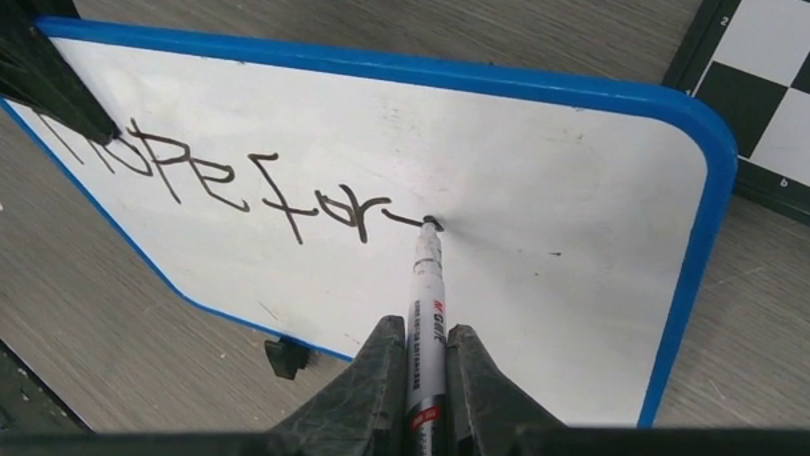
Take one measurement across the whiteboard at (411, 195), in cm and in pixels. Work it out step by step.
Actual span ≈ 22.6 cm
Opposite edges: (107, 108), (698, 279)
Span in the image = √((698 − 107)² + (279 − 108)²) = 615 px
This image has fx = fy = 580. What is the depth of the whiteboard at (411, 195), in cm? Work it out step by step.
Depth = focal length × actual span / span in the image = 580 × 22.6 / 615 = 21.3 cm
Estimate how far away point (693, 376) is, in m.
0.29
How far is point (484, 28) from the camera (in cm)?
32.6
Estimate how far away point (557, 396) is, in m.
0.27
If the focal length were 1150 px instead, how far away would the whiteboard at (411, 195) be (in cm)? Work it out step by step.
Depth = focal length × actual span / span in the image = 1150 × 22.6 / 615 = 42.3 cm
